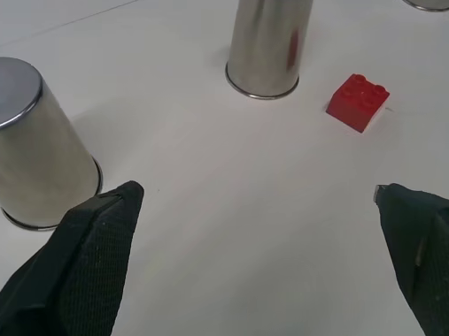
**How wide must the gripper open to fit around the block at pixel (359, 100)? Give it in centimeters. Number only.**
3.2

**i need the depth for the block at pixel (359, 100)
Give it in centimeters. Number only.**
25.3

